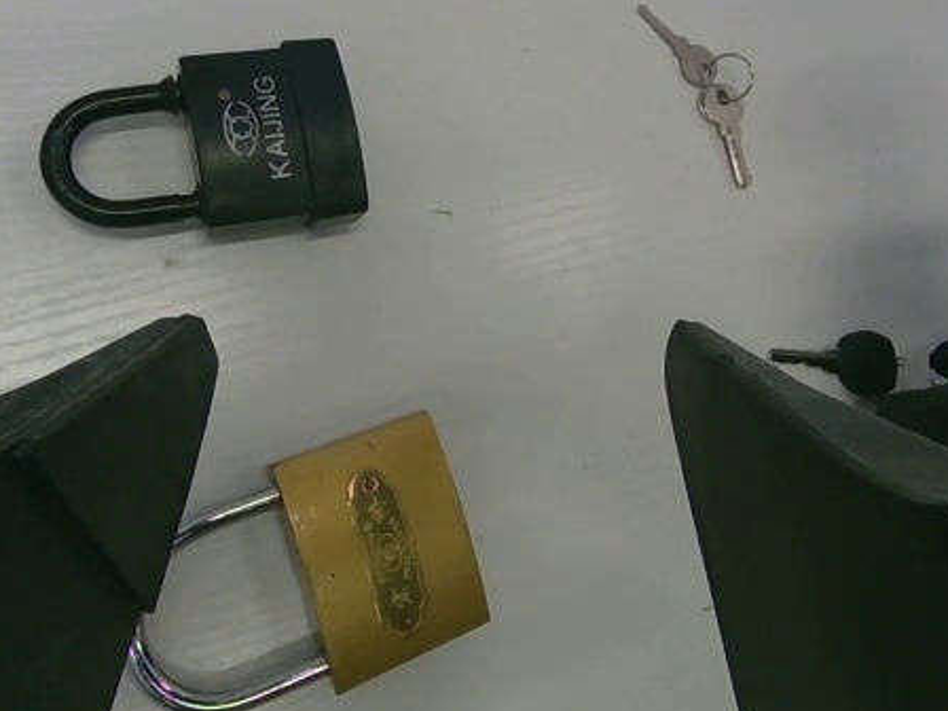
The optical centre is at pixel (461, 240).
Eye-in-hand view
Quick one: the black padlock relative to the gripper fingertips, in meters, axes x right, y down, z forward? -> (-0.052, -0.054, 0.092)
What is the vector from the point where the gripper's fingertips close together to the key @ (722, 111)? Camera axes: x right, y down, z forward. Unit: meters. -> (0.112, -0.070, 0.191)
